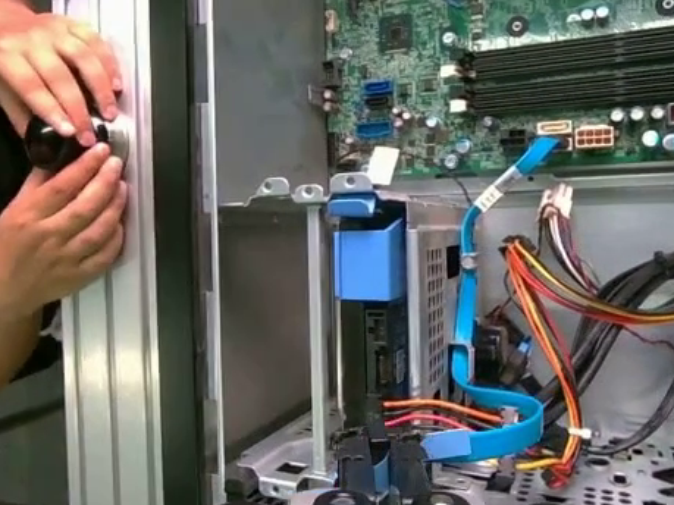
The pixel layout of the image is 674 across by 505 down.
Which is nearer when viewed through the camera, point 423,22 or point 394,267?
point 394,267

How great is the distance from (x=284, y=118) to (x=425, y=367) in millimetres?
177

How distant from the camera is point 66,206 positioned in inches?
17.66

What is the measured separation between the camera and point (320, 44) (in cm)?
38.0

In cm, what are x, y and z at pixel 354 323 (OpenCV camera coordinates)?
(0.7, 2.8, 22.9)

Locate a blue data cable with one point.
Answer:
[467,307]

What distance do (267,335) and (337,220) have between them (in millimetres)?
107

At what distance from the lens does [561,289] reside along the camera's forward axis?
268 millimetres

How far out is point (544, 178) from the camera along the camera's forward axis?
1.101ft

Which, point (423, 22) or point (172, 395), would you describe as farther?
point (423, 22)

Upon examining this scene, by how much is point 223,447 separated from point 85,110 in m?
0.323

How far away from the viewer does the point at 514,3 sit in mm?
328

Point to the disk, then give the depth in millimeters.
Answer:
[370, 264], 221 millimeters

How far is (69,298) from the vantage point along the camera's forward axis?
51.7 cm

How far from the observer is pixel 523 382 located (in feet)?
1.140

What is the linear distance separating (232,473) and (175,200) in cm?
11.6

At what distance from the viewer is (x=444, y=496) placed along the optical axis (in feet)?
0.391

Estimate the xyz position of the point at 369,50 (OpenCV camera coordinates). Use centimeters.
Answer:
(2.1, -12.9, 36.7)

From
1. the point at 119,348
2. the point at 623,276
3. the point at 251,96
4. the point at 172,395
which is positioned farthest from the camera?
the point at 119,348
